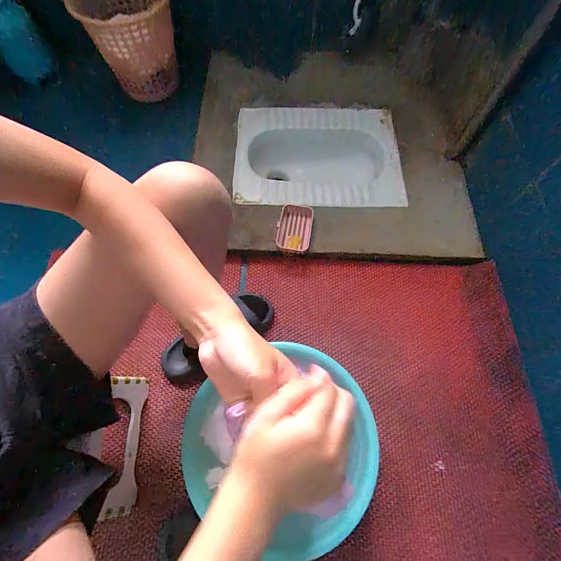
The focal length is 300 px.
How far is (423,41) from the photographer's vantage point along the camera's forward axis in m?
0.79

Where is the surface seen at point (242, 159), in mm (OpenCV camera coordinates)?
(-133, -424, 1067)

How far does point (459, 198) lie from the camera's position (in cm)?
78.2

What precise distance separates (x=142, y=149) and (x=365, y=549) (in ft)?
4.04

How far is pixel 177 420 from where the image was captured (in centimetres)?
66.8

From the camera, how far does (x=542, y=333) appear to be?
0.73 meters

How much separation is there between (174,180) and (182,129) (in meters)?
0.68

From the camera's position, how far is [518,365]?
2.440ft

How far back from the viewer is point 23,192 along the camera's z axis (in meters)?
0.26

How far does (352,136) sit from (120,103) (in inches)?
27.99

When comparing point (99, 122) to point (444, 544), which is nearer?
point (444, 544)

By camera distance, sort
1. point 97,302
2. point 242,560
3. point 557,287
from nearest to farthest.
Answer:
point 242,560 → point 97,302 → point 557,287

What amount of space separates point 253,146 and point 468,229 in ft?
2.34

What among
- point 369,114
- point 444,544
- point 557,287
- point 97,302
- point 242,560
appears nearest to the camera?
point 242,560

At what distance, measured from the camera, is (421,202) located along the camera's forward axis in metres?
0.81

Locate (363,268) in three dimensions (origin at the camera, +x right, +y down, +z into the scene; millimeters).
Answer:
(221, -32, 818)

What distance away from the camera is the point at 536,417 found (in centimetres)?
70.3

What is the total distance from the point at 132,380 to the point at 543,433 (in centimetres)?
90.3

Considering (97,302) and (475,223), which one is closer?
(97,302)

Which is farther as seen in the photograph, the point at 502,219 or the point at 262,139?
the point at 262,139

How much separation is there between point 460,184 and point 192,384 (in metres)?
0.83

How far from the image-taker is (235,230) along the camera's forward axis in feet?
2.69

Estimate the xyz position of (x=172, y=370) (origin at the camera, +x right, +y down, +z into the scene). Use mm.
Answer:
(-233, 194, 653)
